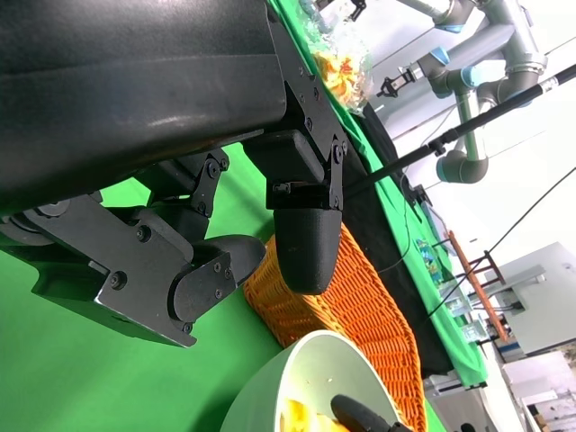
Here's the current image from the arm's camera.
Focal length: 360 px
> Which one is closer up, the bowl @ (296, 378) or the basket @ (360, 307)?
bowl
